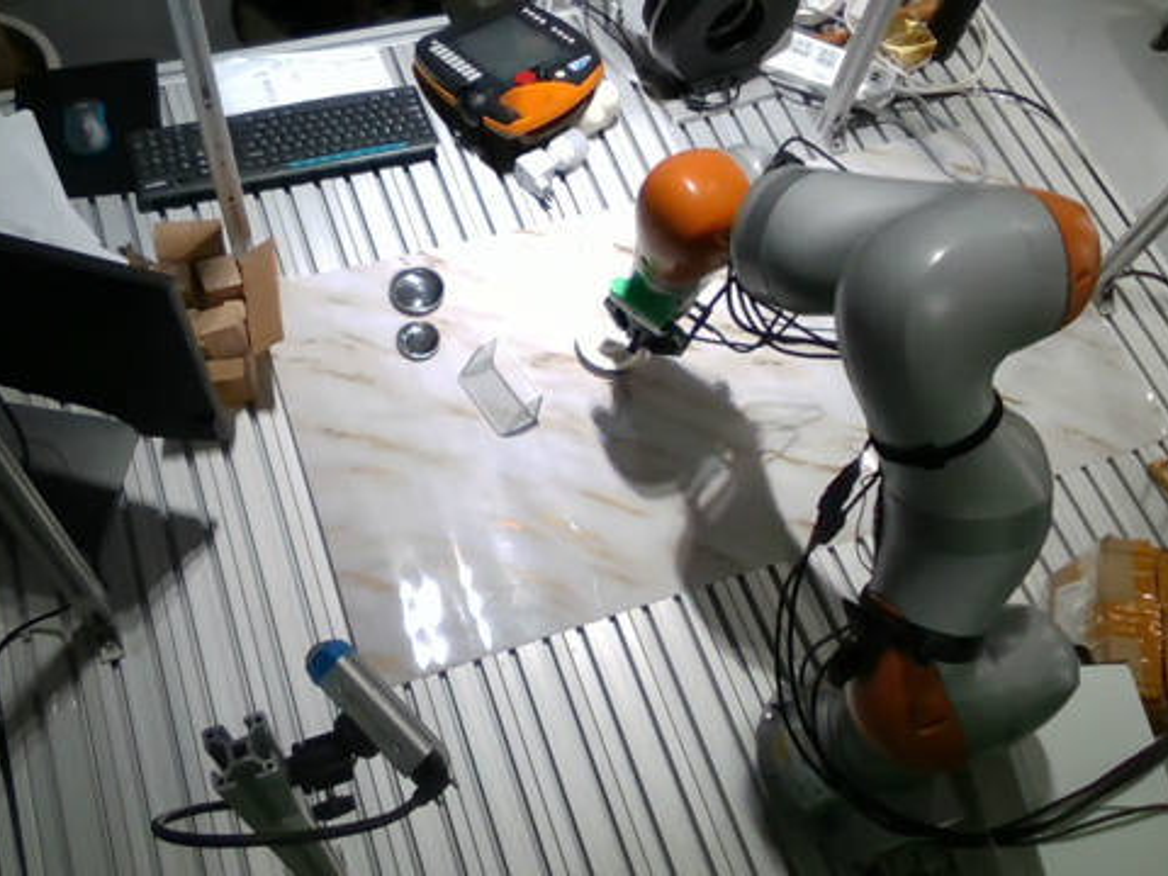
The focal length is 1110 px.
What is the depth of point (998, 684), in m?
0.958
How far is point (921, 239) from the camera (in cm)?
82.0
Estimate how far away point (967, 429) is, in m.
0.854
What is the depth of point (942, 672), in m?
0.940
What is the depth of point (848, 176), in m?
0.986
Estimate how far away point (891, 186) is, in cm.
96.0
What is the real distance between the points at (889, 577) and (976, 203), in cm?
32.5
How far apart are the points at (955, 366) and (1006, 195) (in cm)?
14.1
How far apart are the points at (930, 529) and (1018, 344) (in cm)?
16.8
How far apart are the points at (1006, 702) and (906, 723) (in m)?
0.089
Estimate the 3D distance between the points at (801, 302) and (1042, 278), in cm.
23.6
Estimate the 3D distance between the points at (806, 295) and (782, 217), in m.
0.073
